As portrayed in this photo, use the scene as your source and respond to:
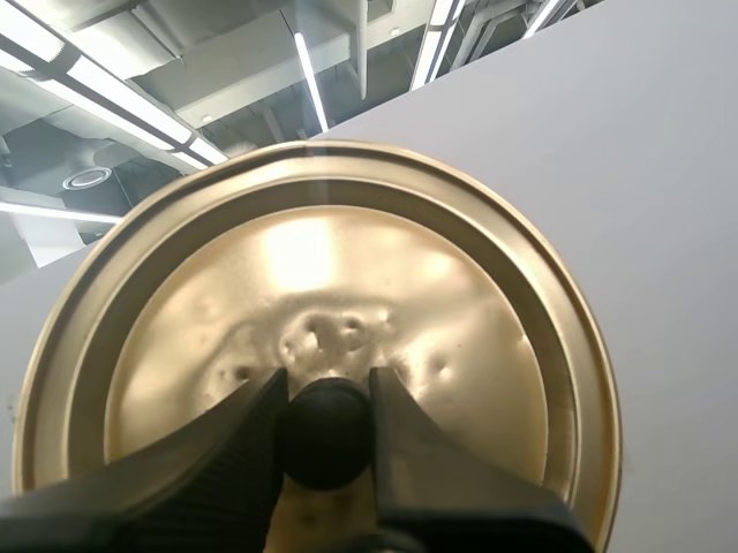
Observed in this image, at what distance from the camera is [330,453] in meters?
0.116

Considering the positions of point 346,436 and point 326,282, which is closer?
point 346,436

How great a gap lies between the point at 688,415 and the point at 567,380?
1.198 feet

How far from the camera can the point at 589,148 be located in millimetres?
423

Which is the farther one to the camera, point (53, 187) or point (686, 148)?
point (53, 187)

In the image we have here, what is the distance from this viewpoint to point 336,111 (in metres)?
2.824

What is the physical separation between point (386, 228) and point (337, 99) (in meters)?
2.897

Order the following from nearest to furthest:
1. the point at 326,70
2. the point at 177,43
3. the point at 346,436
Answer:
the point at 346,436 → the point at 177,43 → the point at 326,70

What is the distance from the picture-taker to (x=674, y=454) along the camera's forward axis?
406 millimetres

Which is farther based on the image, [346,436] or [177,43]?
[177,43]

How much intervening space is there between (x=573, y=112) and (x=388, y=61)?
2660 mm

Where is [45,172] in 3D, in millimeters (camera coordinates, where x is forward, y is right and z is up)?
(2118, -1583, 493)

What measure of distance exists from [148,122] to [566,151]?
1.430 metres

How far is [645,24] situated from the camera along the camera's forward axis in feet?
1.470

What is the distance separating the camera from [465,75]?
1.489ft

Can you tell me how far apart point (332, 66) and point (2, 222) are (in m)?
1.791

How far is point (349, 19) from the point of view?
218.1 centimetres

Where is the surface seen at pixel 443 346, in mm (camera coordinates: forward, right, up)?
(140, 21, -22)

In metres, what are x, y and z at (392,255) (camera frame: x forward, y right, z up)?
(0.146, 0.005, 0.007)

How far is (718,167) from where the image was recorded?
1.337ft

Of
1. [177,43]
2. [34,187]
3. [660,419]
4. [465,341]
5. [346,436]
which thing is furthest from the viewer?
[34,187]

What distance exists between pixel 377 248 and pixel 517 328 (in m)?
0.051

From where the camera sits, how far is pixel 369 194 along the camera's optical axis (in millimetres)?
147
